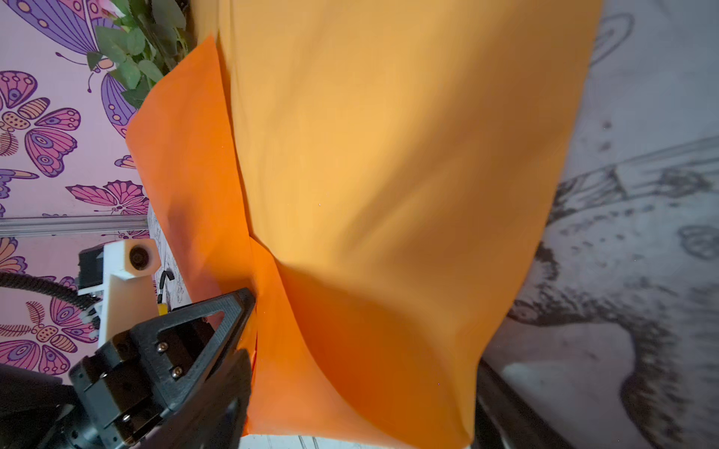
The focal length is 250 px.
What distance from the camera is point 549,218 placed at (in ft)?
0.251

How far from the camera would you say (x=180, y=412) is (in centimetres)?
6.6

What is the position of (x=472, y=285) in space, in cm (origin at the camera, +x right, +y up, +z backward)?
(4.4, -2.3, -9.3)

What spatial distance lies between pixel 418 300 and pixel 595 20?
100 mm

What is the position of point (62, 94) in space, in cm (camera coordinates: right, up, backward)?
(-53.5, 21.5, -46.5)

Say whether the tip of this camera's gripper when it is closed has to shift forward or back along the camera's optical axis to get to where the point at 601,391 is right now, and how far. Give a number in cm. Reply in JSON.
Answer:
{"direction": "back", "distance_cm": 2.5}

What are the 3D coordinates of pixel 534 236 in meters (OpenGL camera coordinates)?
(0.057, -0.005, -0.079)

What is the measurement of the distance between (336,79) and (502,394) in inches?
5.59

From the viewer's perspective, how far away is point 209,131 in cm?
24.6

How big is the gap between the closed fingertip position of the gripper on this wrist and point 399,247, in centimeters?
4.9

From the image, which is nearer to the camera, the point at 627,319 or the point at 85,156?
the point at 627,319

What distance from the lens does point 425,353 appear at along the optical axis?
0.351ft

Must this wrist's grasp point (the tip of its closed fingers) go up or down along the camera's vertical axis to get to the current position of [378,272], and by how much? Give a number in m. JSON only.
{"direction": "up", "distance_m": 0.026}

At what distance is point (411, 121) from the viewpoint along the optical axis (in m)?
0.107

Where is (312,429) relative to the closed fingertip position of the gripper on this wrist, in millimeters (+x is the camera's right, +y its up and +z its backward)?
(-24, -72, -62)

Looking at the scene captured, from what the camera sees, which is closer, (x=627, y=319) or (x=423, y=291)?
(x=627, y=319)

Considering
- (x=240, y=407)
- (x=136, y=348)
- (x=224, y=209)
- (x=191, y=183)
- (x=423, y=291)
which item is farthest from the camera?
(x=191, y=183)

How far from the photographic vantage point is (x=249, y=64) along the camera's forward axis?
8.25 inches

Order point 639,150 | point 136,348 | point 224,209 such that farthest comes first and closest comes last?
point 224,209 > point 136,348 > point 639,150

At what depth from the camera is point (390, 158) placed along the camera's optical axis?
0.379 ft

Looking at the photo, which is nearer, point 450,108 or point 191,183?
point 450,108

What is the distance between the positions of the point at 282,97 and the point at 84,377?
0.221 metres

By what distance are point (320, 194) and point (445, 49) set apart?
0.091m

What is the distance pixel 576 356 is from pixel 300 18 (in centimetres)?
20.0

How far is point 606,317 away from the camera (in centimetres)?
6.8

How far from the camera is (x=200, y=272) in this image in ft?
0.855

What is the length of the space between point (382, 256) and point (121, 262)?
22.1 centimetres
